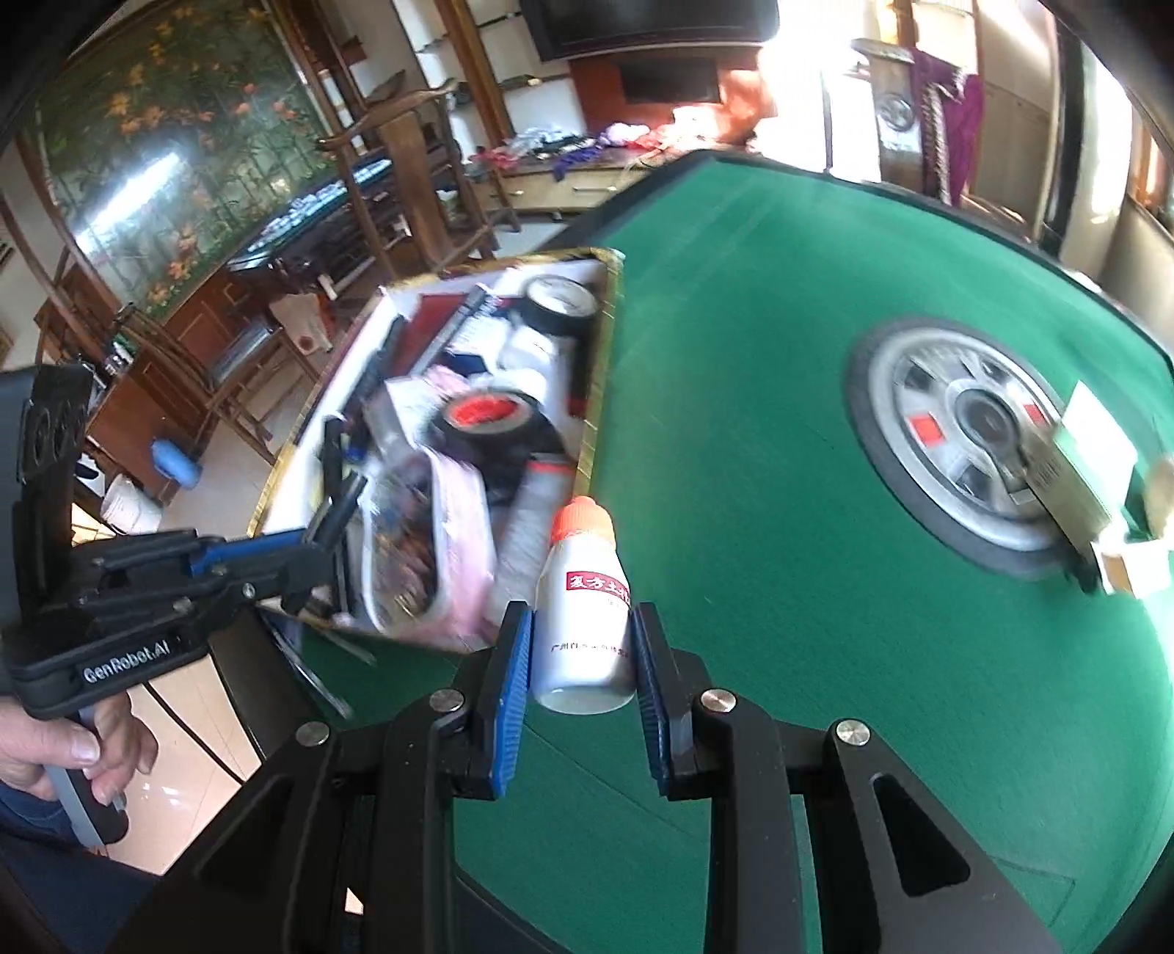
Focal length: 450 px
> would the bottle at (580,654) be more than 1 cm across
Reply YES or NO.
YES
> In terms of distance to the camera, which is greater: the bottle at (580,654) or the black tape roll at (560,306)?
the black tape roll
